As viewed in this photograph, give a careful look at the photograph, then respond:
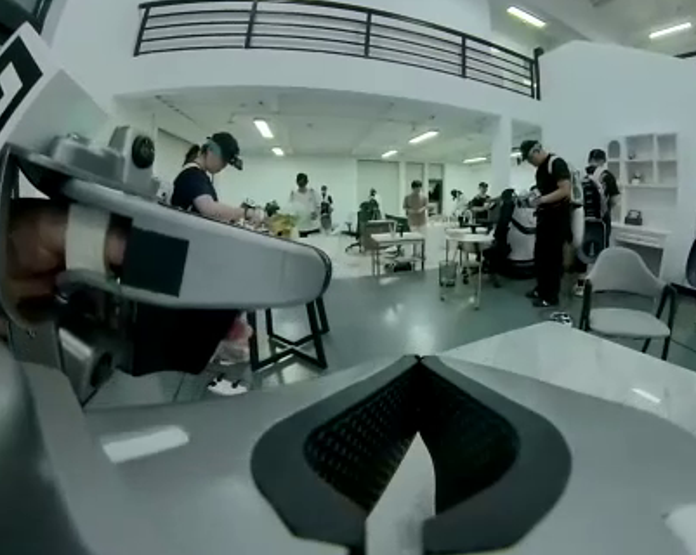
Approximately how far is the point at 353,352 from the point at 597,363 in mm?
1512

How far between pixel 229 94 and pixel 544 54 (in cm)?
471.6

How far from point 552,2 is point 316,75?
4.85 m

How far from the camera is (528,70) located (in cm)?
273.6

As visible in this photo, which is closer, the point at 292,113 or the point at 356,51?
the point at 356,51

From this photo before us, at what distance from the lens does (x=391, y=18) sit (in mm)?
2388

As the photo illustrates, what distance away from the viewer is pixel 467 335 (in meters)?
1.80

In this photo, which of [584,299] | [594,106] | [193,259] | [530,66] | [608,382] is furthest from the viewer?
[530,66]

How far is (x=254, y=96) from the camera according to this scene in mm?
2953

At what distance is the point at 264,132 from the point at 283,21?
1973 mm

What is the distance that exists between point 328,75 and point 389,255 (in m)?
2.55

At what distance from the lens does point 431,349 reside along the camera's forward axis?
1.70 metres

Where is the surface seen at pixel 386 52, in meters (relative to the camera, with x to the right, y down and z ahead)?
(0.324, -2.828, 2.594)

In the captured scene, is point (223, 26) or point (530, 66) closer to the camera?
point (223, 26)

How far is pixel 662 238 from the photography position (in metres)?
1.44

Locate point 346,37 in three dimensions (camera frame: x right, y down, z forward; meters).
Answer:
(-0.210, -2.912, 2.489)

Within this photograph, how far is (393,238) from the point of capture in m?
3.24

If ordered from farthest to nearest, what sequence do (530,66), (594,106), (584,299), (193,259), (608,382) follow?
1. (530,66)
2. (594,106)
3. (584,299)
4. (608,382)
5. (193,259)

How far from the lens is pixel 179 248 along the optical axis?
8.1 centimetres

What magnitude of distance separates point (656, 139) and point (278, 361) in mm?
4090

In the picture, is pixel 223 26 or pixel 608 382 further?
pixel 223 26

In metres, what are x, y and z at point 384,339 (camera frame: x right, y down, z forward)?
(0.250, 0.450, 1.916)

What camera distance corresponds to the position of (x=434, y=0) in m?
2.39
